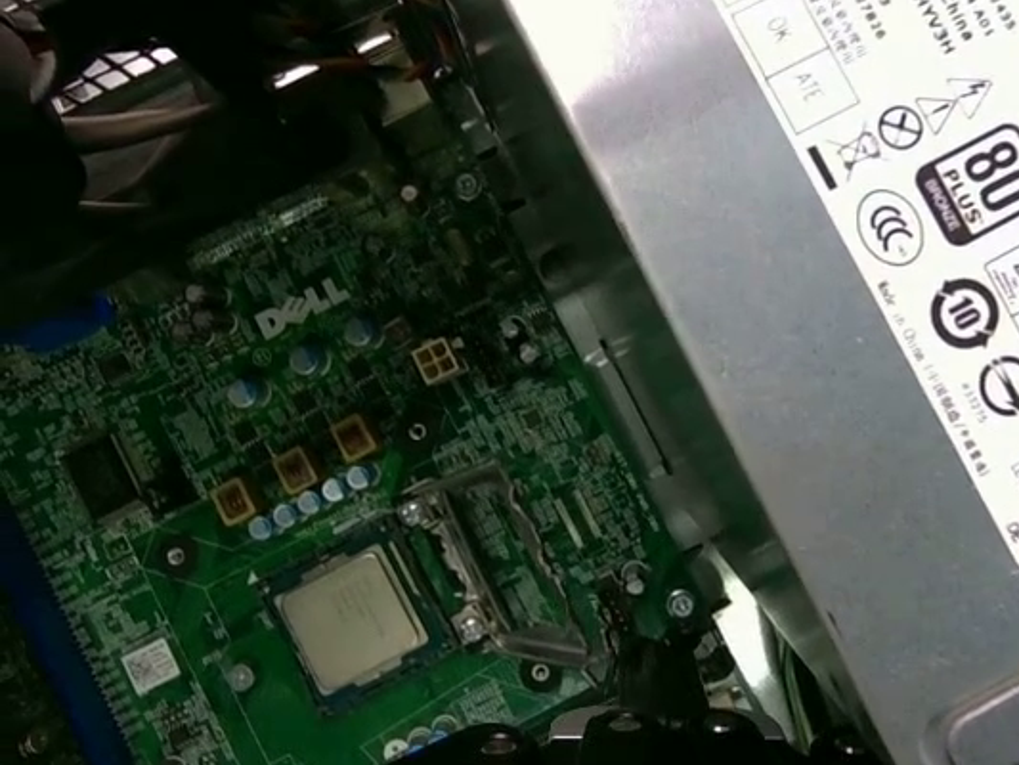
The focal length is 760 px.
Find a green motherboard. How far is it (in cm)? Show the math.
Location: (329, 502)
Edge pixels: (74, 633), (585, 373)
Apparent span = √((585 − 74)² + (633 − 373)²) = 573 px
True span ≈ 15.9 cm
Distance from the camera = focal length × true span ÷ apparent span = 760 × 15.9 ÷ 573 = 21.1 cm
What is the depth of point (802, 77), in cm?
7.5
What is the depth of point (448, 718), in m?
0.209
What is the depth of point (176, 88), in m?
0.160
